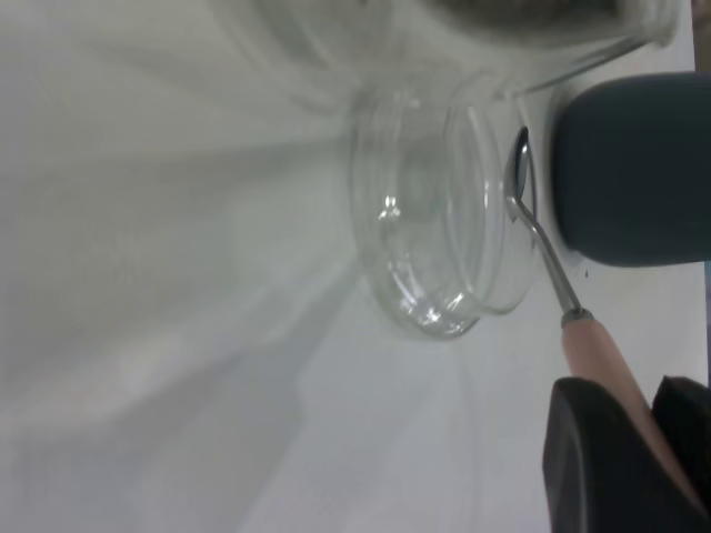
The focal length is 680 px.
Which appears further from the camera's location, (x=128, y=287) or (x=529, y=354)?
(x=529, y=354)

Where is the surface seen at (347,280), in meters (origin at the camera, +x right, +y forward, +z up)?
(-0.004, 0.184, -0.002)

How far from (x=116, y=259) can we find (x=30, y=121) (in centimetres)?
2.7

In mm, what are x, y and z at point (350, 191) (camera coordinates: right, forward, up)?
(-3, 185, 23)

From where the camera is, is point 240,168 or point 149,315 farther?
point 240,168

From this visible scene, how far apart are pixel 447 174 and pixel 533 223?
87 mm

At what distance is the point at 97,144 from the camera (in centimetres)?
12.1

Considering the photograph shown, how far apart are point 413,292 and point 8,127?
132 millimetres

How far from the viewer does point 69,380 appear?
0.377 feet

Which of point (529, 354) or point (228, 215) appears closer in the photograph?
point (228, 215)

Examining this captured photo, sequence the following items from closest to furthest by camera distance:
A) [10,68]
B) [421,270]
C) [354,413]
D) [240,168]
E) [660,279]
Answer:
[10,68] < [240,168] < [354,413] < [421,270] < [660,279]

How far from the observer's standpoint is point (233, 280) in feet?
0.49

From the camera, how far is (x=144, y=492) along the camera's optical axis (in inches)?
5.02

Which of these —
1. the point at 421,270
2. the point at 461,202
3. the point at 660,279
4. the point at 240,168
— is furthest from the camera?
the point at 660,279

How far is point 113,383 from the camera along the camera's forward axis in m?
0.12

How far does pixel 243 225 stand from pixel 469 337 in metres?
0.12

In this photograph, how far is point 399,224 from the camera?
207 mm

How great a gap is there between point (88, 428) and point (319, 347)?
6.7 cm

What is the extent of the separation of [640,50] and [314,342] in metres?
0.44

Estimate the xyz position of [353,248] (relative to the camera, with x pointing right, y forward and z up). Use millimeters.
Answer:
(-3, 186, 7)

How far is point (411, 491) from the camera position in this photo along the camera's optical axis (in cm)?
21.3

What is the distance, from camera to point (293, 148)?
0.17 meters

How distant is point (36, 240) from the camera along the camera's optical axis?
0.11 metres
